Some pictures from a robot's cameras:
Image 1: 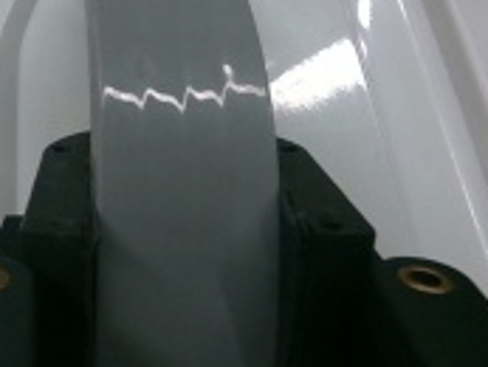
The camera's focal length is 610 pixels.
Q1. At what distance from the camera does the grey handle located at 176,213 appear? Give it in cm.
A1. ~7.9 centimetres

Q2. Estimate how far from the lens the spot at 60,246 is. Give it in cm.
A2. ~7.2 centimetres

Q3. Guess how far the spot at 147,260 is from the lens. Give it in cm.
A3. ~7.8 centimetres

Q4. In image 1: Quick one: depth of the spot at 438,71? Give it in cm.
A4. ~14.4 centimetres

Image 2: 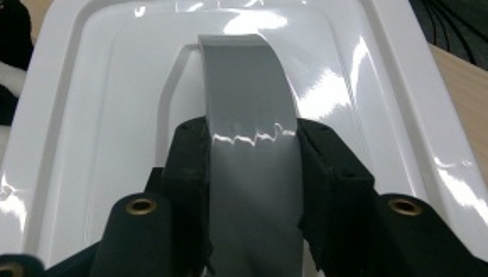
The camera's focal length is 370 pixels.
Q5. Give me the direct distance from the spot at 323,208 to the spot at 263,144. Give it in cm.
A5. ~2.4 centimetres

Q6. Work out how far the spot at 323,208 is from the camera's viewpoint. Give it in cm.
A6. ~8.3 centimetres

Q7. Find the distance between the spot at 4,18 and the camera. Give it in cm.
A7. ~25.5 centimetres

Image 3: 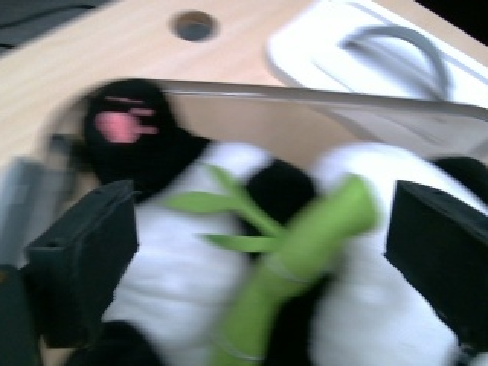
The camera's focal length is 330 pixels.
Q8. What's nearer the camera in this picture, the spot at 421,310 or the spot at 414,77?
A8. the spot at 421,310

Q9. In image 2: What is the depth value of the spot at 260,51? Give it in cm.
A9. ~13.9 centimetres

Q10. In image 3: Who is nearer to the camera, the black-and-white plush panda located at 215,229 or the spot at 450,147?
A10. the black-and-white plush panda located at 215,229

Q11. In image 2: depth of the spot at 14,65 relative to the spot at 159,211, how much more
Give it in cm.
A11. ~20.9 centimetres

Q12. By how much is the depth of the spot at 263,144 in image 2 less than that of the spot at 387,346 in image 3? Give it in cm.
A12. 3.5 centimetres

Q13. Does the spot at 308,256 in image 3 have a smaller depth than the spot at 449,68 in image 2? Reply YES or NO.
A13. YES

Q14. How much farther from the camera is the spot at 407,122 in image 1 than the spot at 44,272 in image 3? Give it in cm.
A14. 7.4 centimetres

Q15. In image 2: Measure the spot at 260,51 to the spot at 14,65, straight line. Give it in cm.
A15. ~23.9 centimetres

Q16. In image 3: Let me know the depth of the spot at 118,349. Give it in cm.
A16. ~11.7 centimetres

